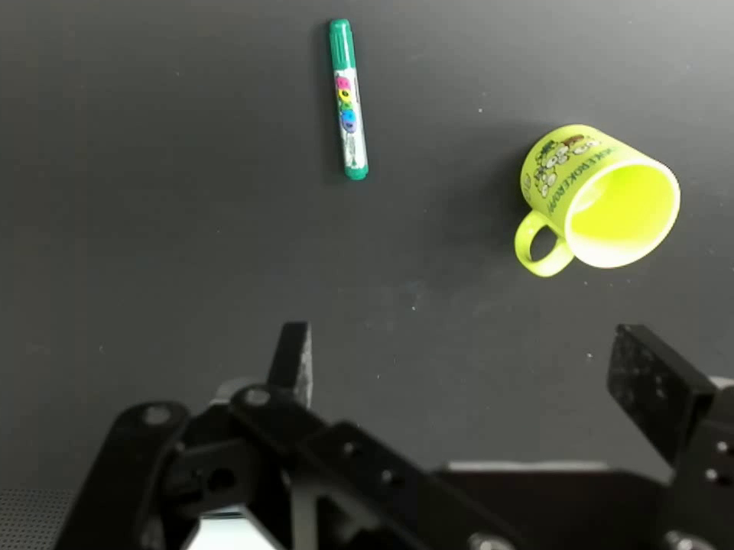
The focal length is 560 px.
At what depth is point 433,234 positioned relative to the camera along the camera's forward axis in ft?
1.684

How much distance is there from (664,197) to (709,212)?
6.33 inches

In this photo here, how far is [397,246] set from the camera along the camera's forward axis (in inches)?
20.25

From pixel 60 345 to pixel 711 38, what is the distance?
62.4 centimetres

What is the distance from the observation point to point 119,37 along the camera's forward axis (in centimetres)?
40.0

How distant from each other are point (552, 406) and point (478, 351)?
0.133 metres

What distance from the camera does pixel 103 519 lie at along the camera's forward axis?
0.269 feet

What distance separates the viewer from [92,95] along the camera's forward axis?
1.363ft

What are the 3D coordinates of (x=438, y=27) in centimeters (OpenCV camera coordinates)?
(5.4, -18.7, 42.6)

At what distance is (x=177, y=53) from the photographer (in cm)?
41.0

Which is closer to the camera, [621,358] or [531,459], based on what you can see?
[621,358]

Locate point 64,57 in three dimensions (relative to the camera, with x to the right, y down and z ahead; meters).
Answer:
(-0.217, -0.156, 0.401)

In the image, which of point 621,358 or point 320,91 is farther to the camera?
point 320,91

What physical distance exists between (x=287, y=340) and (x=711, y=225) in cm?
54.7

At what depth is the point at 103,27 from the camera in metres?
0.395

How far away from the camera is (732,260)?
0.578 m

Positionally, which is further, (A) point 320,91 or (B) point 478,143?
(B) point 478,143

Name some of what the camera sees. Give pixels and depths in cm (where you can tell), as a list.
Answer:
- cup (593, 195)
- marker (348, 100): 42.4 cm
